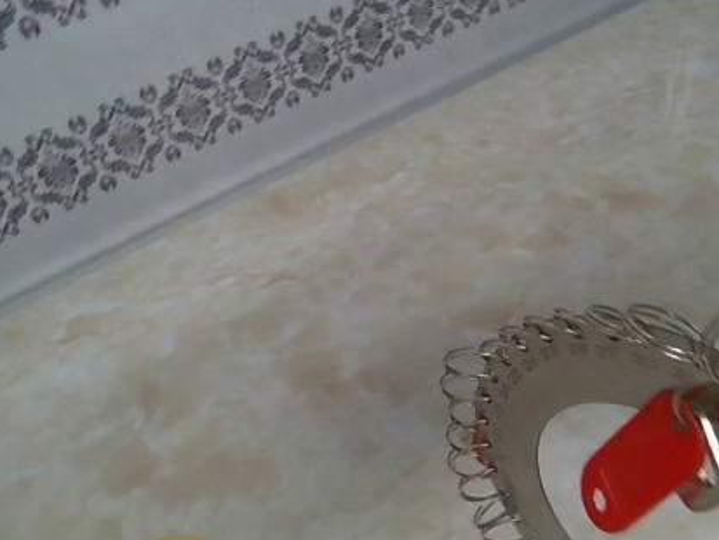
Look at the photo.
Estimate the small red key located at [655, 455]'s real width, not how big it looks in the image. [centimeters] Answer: Around 2.0 centimeters, I'd say.
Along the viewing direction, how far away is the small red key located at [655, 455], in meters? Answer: 0.169 meters from the camera.
